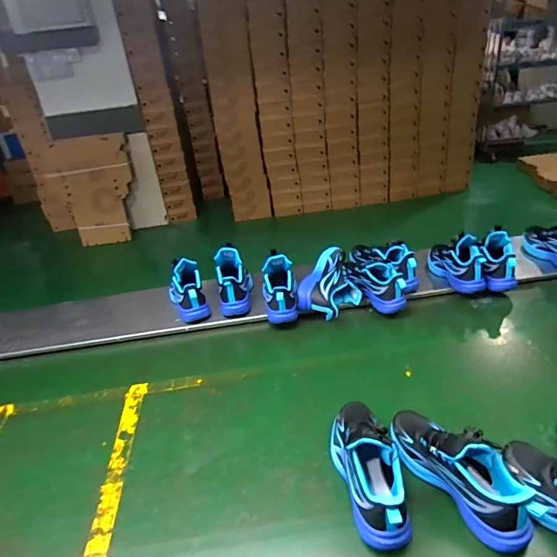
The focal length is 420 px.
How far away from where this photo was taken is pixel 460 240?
1.10 m

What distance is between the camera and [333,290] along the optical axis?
1075 mm

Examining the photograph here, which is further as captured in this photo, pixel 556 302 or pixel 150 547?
pixel 556 302

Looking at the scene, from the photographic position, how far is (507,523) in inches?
23.08

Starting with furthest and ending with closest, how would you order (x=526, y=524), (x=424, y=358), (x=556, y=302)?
(x=556, y=302)
(x=424, y=358)
(x=526, y=524)

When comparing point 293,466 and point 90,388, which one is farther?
point 90,388

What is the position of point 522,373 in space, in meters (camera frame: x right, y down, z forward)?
(0.515, 0.200, 0.884)

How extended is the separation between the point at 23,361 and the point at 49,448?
1.192ft

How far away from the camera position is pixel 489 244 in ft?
3.63

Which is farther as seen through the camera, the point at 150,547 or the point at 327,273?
the point at 327,273

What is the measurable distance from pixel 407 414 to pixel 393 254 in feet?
1.62

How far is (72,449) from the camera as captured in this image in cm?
80.1

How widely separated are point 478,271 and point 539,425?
1.373 feet

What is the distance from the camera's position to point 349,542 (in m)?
0.62

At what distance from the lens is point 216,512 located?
686mm

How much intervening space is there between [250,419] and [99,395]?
36.7cm

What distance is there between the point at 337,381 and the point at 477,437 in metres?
0.33

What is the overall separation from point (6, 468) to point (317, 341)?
71.1 centimetres

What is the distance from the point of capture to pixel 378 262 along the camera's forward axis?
1.08 m

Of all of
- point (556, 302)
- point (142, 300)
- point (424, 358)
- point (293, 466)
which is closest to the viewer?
point (293, 466)

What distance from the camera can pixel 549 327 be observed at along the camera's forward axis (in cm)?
102.2

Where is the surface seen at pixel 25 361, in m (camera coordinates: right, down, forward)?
(-0.646, 0.212, 1.069)

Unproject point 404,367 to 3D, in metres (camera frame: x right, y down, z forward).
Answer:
(0.280, 0.199, 0.933)
